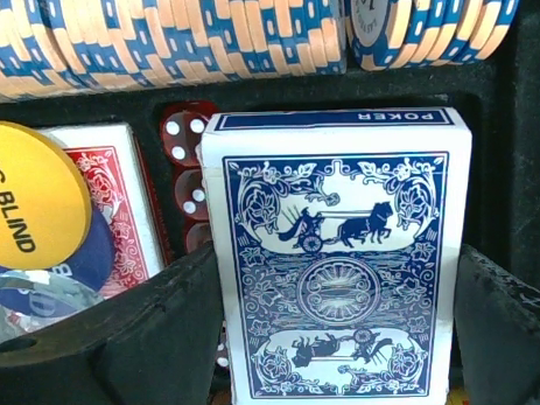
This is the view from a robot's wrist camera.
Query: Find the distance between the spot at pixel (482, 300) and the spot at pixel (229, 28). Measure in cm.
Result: It comes to 8 centimeters.
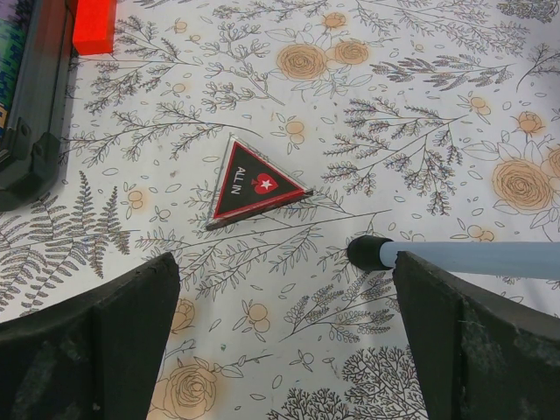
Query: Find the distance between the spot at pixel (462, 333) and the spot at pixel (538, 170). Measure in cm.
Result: It comes to 22 centimeters.
